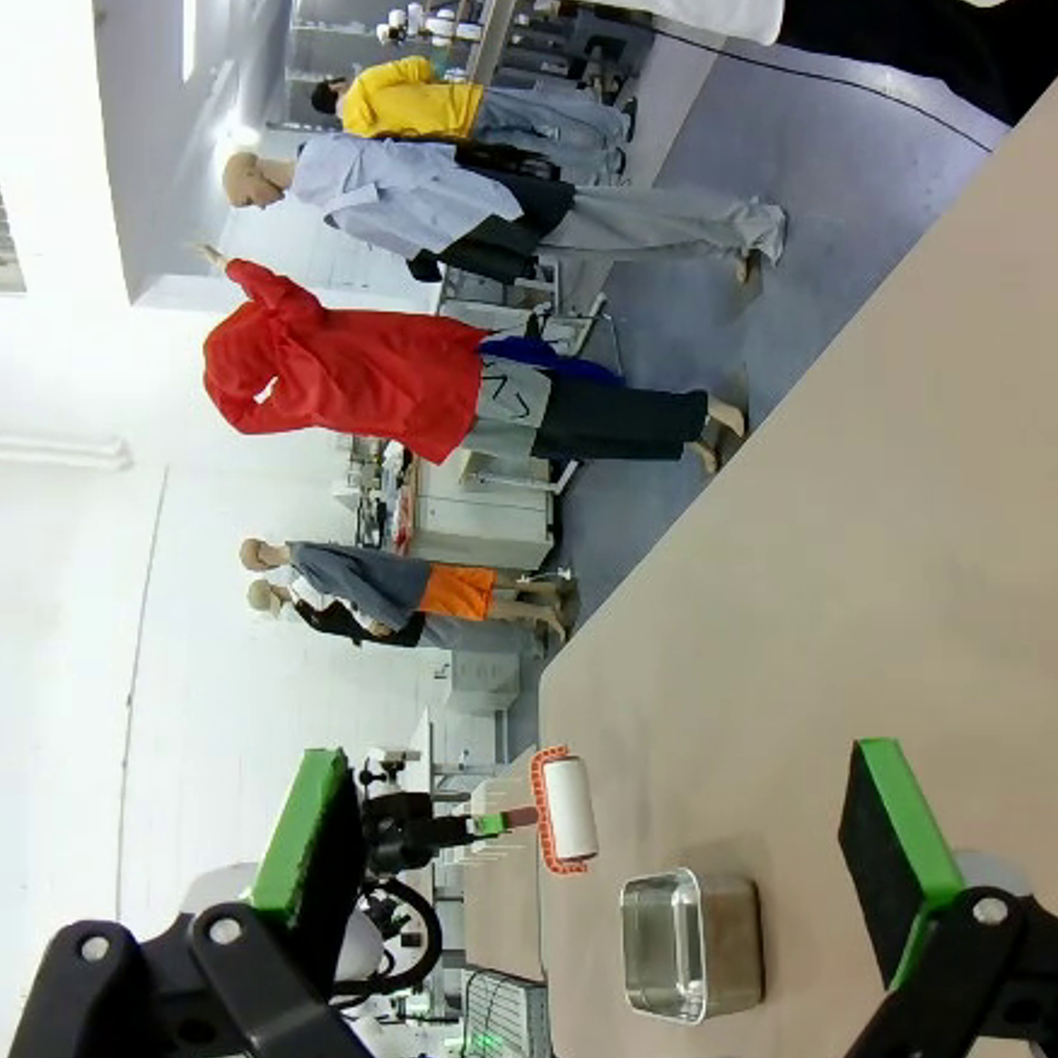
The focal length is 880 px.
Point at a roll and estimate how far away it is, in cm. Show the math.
Pixel: (568, 788)
Opposite edges: (562, 760), (577, 858)
Size in pixels = sqrt((577 - 562)^2 + (858 - 760)^2) = 99 px
True size ≈ 10.3 cm
Distance from the camera = focal length * true size / size in pixels = 880 * 10.3 / 99 = 91.6 cm
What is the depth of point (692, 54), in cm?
332.4
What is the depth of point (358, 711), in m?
5.019
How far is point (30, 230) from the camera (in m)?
3.065
